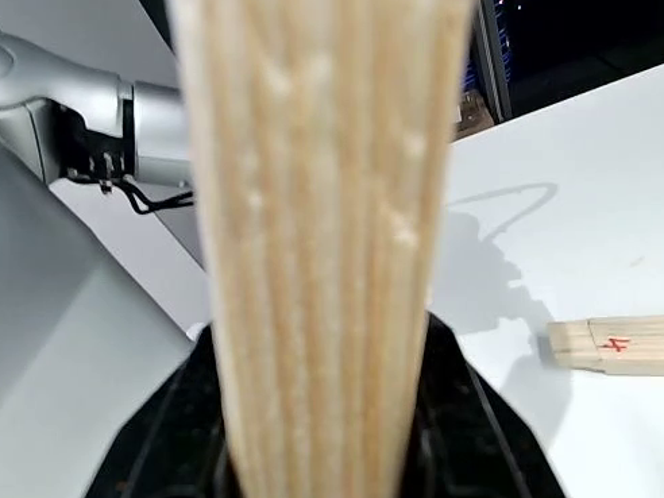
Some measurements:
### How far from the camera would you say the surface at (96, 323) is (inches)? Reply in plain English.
The surface at (96, 323) lies at roughly 7.7 in from the camera.

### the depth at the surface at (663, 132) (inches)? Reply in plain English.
The distance from the camera to the surface at (663, 132) is 16.9 in.

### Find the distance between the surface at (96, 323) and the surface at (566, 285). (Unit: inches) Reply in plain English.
The distance of the surface at (96, 323) from the surface at (566, 285) is about 13.4 in.

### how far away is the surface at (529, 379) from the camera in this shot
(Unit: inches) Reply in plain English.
By my estimate, the surface at (529, 379) is 11.4 in from the camera.

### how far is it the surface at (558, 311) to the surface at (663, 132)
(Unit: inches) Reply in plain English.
Between the surface at (558, 311) and the surface at (663, 132), the distance is 9.8 in.

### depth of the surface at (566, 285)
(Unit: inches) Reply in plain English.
The z-distance from the camera to the surface at (566, 285) is 13.4 in.

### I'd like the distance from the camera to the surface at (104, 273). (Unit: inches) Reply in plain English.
The depth of the surface at (104, 273) is 8.3 in.

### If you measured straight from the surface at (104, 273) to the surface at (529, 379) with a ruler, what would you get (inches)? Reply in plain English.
The Euclidean distance from the surface at (104, 273) to the surface at (529, 379) measures 11.1 in.

